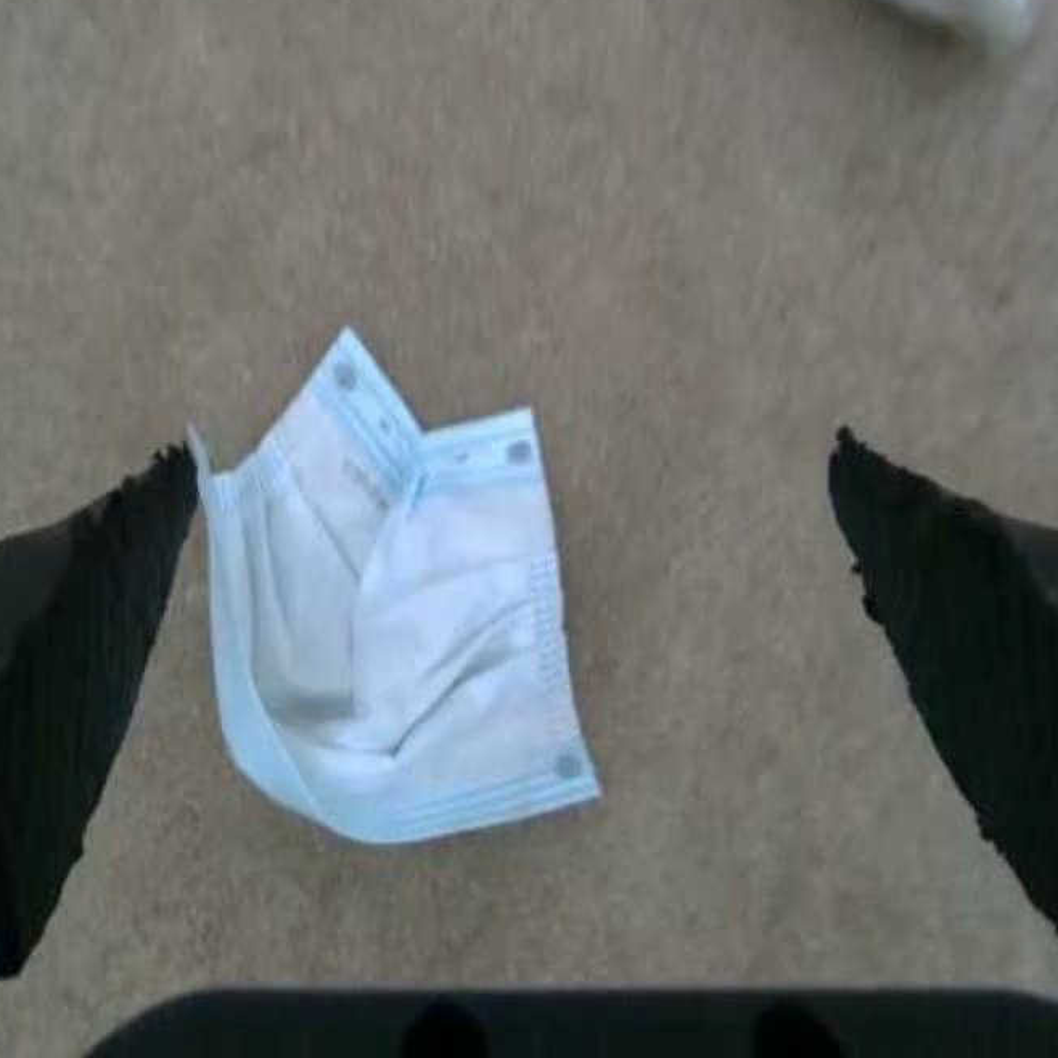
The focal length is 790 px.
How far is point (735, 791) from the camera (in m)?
0.23
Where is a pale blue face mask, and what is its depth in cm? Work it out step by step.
Location: (397, 706)
Edges: (210, 615), (556, 555)
Apparent size = √((556 - 210)² + (615 - 555)²) = 351 px
Actual size ≈ 9.9 cm
Distance from the camera = focal length × actual size / apparent size = 790 × 9.9 / 351 = 22.3 cm
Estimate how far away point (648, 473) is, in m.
0.24
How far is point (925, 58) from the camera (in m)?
0.26
